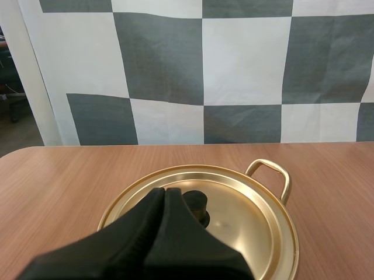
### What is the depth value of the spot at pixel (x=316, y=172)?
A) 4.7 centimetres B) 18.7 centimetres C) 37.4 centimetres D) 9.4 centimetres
C)

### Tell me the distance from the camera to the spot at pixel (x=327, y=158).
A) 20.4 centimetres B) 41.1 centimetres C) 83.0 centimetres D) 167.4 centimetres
B)

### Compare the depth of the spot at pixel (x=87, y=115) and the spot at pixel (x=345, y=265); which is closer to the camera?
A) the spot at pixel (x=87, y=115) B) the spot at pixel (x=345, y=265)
B)

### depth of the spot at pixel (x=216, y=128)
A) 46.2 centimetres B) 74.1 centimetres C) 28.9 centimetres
A)

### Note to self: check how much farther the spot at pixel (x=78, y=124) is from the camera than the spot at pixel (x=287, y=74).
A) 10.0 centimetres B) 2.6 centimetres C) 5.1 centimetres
A)

